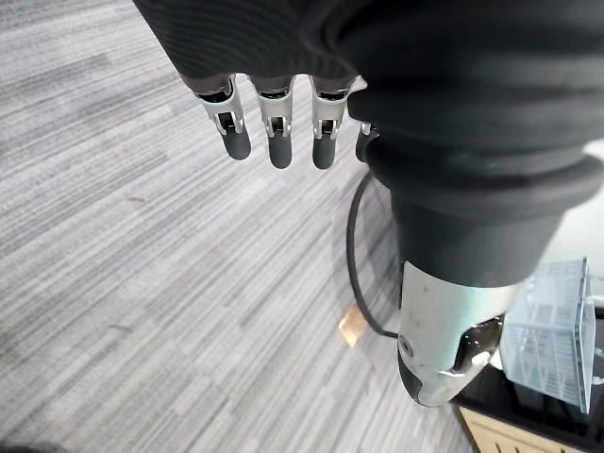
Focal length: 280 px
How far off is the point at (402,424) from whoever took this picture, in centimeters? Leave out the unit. 108.2
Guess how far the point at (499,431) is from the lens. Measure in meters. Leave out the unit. 1.167
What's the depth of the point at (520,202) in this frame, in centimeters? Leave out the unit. 5.4
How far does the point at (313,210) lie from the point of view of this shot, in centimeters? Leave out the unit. 84.0
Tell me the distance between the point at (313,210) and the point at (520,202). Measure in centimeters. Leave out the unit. 78.9
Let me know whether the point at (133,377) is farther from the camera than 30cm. Yes
